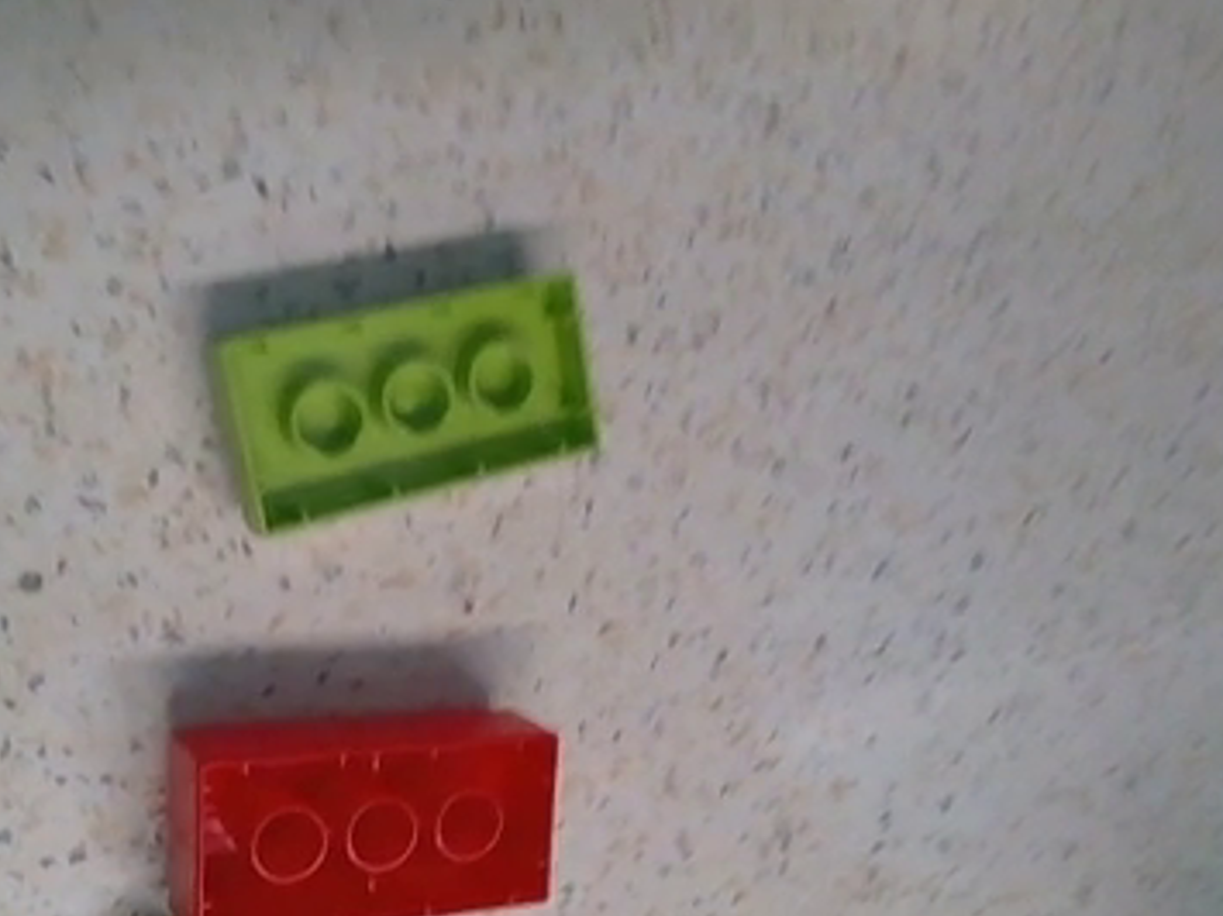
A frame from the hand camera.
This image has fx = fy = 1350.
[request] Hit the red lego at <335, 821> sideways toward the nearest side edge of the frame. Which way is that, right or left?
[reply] left
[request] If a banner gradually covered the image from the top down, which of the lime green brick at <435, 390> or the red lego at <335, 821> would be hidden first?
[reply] the lime green brick
